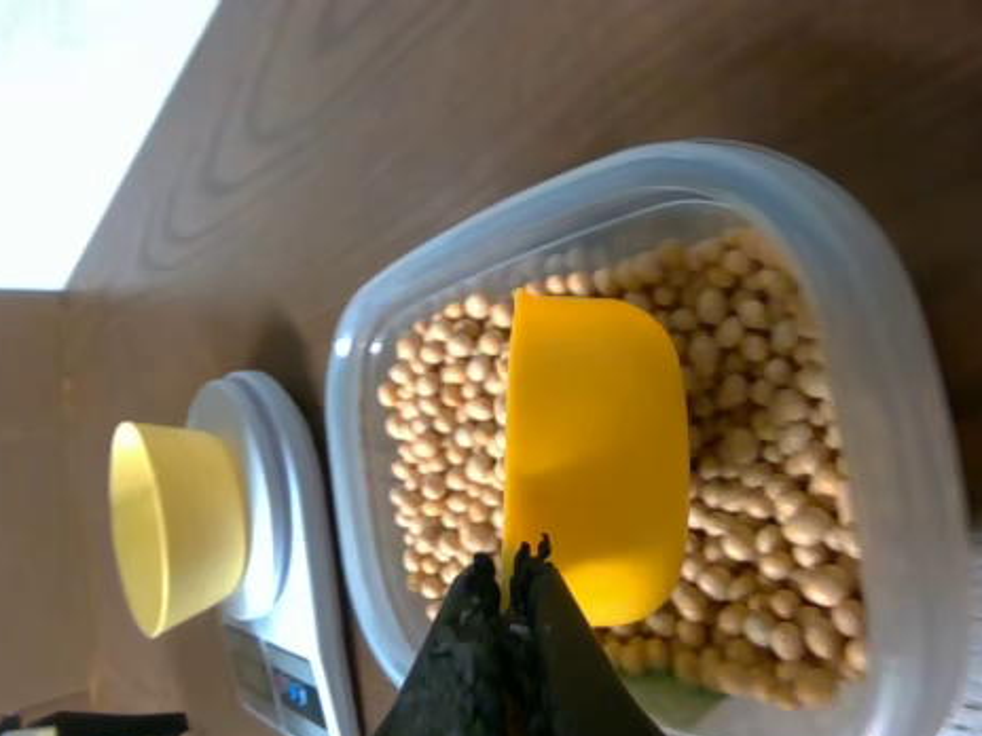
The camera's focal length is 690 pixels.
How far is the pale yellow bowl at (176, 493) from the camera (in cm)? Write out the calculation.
Actual size ≈ 10.3 cm
Edge pixels: (178, 428), (178, 622)
Size in pixels = 622 - 428 = 194 px
Distance from the camera = focal length × actual size / size in pixels = 690 × 10.3 / 194 = 36.6 cm
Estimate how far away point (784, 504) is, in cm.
12.4
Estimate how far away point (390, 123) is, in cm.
31.3
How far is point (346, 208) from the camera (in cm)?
34.9
